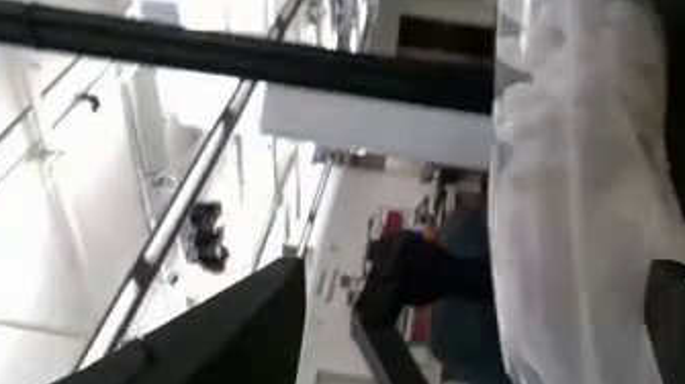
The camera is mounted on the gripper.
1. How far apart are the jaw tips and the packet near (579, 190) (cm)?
2.8
